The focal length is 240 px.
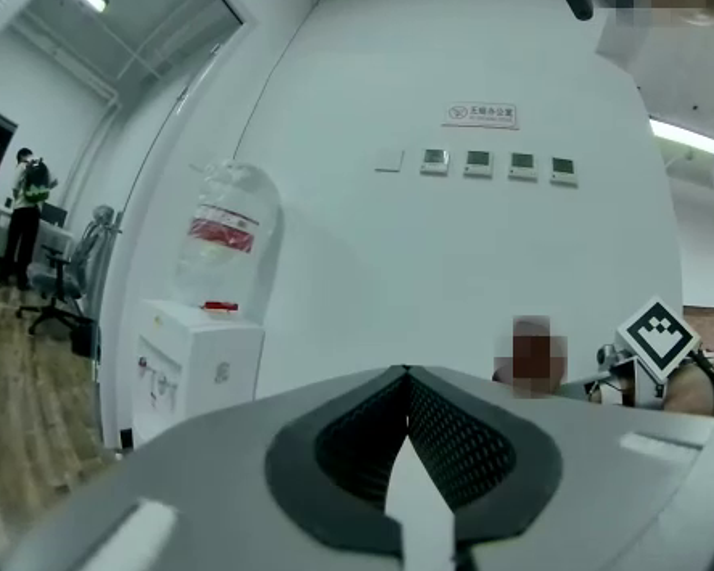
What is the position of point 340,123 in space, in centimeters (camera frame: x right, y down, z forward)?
(-8.7, -61.7, 81.7)

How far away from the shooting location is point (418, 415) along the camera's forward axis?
0.320ft

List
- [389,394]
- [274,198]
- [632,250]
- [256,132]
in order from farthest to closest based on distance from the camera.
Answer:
[256,132]
[274,198]
[632,250]
[389,394]

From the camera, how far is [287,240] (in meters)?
0.833

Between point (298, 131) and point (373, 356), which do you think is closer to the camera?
point (373, 356)

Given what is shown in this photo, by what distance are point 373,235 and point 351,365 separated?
1.247 ft

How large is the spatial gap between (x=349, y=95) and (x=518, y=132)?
682mm

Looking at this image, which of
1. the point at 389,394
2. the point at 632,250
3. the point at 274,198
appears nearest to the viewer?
the point at 389,394

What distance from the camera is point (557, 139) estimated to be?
491 millimetres

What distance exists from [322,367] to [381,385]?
2.199 ft

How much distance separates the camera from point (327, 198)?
0.787 metres

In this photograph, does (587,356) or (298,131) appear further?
(298,131)

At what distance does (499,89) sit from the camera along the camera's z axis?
1.891ft

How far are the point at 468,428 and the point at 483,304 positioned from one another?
0.565 m

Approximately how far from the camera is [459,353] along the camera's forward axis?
0.573 m

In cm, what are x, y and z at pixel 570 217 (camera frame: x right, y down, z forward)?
(56.2, -16.9, 47.4)

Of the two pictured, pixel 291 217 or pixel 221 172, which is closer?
pixel 221 172

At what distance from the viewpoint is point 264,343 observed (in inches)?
32.30

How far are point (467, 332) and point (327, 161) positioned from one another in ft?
2.390

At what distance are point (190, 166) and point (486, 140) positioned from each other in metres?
1.279

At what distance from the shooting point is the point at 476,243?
57.8cm

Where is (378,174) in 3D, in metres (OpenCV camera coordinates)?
(0.061, -0.353, 0.720)

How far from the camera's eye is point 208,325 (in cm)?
62.7
